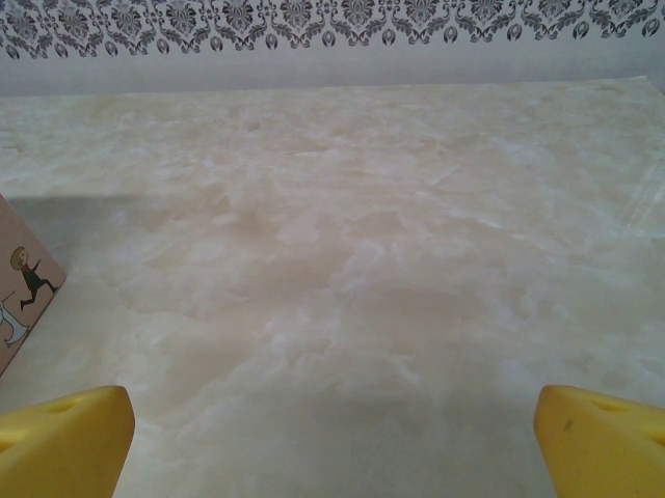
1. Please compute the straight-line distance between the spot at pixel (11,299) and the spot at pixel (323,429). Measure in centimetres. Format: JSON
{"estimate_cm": 17.7}
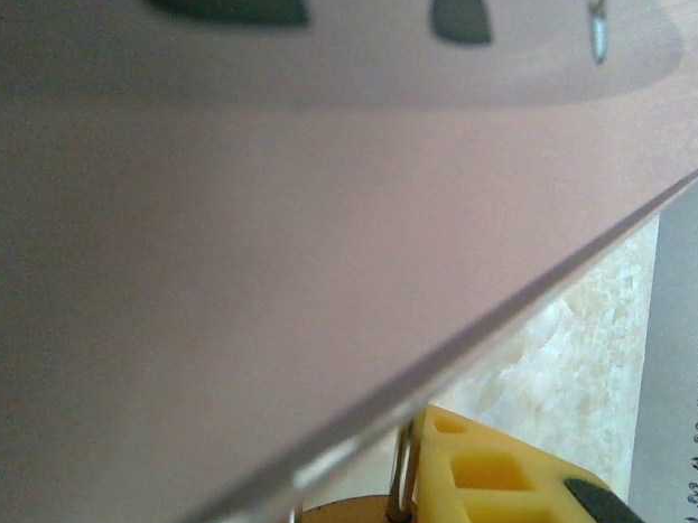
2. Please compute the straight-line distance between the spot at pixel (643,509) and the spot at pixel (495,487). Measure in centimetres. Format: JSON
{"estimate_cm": 54.8}
